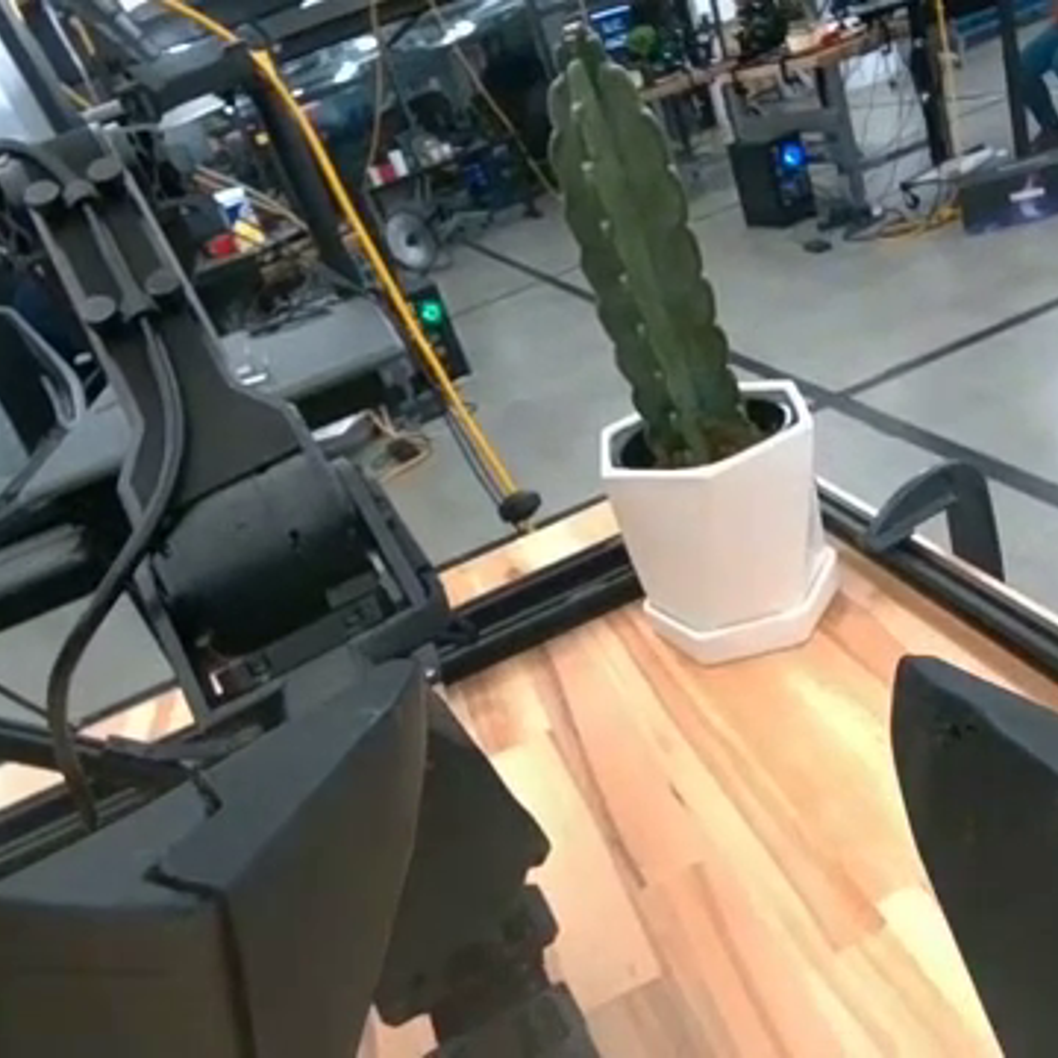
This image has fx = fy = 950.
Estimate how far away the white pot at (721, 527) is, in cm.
58.2
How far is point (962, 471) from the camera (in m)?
0.640
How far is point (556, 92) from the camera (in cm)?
49.6
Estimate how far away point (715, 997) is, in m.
0.405
